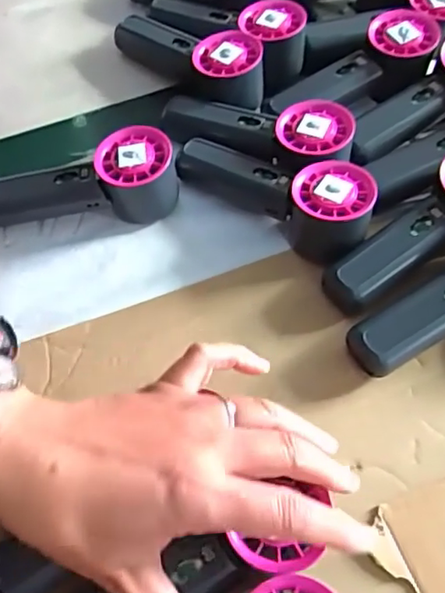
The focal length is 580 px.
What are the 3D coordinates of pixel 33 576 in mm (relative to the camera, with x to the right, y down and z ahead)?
(-102, 151, 312)

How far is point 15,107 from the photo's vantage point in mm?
526

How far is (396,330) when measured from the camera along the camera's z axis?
0.381 m

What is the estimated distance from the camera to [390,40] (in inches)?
19.35

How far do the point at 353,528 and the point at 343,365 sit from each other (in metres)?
0.142

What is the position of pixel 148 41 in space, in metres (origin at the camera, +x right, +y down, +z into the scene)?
(-0.069, -0.235, 0.534)

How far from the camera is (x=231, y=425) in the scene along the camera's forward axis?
0.284 meters

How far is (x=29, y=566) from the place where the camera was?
1.030ft

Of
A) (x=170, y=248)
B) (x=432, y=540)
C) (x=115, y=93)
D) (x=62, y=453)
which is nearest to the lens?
(x=62, y=453)

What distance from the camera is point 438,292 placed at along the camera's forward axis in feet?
1.288

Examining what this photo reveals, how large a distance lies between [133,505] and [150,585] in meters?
0.038

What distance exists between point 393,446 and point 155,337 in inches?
6.79

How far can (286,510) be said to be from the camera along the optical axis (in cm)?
26.6

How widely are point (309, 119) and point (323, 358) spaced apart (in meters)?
0.181

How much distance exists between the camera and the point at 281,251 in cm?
45.2

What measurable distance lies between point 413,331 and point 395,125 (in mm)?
186

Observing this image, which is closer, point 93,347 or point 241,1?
point 93,347

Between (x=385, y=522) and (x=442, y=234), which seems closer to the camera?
(x=385, y=522)

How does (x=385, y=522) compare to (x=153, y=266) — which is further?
(x=153, y=266)

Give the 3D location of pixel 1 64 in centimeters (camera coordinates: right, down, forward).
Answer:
(-21.6, -22.8, 55.8)

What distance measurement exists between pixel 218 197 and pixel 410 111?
17.0 centimetres

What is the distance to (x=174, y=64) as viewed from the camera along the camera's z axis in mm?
525

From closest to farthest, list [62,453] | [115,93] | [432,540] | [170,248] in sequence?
[62,453], [432,540], [170,248], [115,93]
